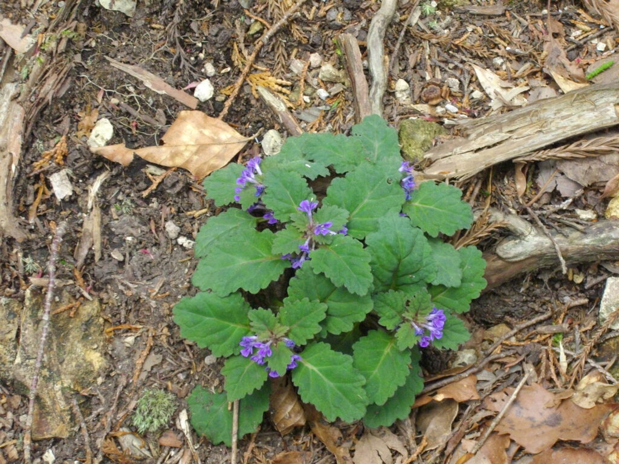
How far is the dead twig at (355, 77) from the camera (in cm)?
94.0
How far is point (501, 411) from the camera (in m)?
0.843
